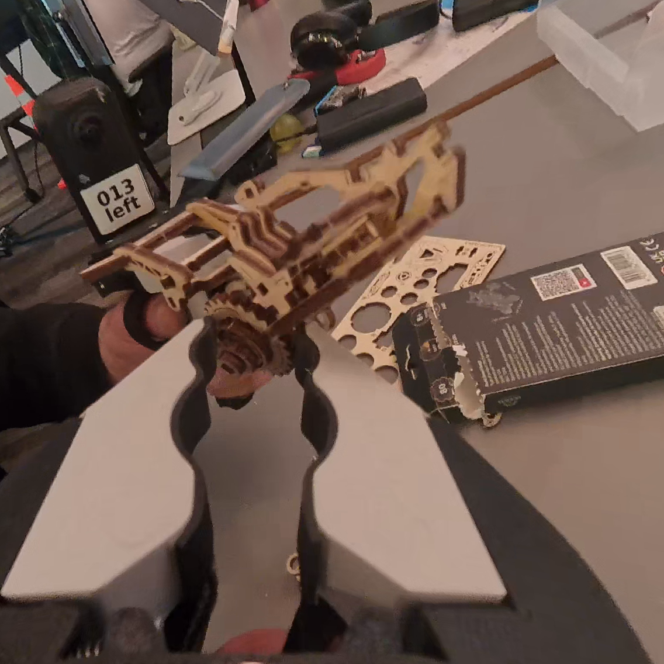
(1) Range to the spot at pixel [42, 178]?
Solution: 349.0 cm.
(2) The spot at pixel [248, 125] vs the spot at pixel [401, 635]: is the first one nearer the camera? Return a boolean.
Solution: False
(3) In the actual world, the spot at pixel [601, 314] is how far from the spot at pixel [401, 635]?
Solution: 30.0 cm.
